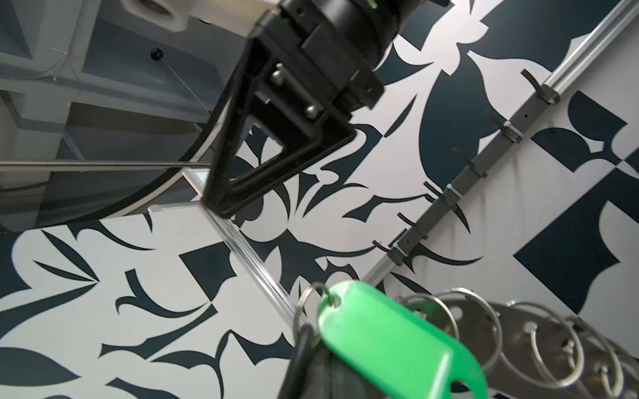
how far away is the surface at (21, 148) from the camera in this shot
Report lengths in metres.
I'd say 1.852 metres.
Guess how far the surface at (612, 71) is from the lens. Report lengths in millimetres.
Looks like 430 millimetres.
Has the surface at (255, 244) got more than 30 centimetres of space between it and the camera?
yes
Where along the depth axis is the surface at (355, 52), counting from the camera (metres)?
0.134 metres, roughly.
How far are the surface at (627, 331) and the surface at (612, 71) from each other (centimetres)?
Close to 40.7 centimetres.
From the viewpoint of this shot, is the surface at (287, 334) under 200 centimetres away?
yes
